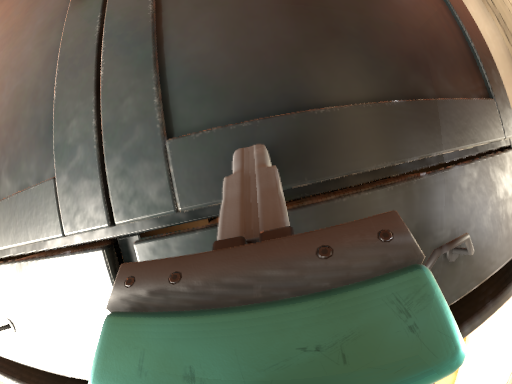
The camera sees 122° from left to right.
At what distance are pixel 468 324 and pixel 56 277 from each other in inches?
16.22

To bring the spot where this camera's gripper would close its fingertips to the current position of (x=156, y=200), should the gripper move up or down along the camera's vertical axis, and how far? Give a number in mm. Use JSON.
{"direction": "down", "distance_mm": 23}

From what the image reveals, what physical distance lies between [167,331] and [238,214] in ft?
0.177

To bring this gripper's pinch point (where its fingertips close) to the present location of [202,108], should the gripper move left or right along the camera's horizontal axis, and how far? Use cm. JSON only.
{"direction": "left", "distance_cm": 4.0}

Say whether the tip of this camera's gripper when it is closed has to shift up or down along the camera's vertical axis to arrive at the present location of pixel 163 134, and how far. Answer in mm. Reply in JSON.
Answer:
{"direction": "up", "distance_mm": 26}

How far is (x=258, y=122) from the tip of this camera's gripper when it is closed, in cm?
3.7

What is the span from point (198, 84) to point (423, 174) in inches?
8.15

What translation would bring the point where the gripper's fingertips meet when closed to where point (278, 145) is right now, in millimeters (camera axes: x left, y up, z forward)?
(-17, 16, 16)

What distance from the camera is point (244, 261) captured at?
65 millimetres

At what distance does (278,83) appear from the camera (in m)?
0.177

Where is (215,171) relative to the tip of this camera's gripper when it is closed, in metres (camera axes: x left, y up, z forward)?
(0.027, -0.003, 0.014)

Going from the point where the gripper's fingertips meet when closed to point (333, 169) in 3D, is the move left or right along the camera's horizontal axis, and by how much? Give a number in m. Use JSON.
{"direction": "right", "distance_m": 0.058}

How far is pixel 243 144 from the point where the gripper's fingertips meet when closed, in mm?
24

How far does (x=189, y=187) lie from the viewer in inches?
6.52

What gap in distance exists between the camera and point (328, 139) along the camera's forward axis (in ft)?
0.559

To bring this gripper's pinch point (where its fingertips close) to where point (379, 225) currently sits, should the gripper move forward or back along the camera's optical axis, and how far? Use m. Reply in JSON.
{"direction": "back", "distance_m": 0.091}

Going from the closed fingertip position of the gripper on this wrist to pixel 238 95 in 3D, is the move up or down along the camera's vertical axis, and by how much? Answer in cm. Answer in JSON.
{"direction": "up", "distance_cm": 5.8}

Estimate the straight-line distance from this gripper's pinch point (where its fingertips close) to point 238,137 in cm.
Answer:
2.9

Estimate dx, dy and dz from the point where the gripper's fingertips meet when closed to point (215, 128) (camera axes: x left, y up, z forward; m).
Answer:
(0.028, 0.029, 0.015)

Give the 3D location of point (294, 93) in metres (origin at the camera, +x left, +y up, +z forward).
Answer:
(-0.031, 0.078, 0.178)
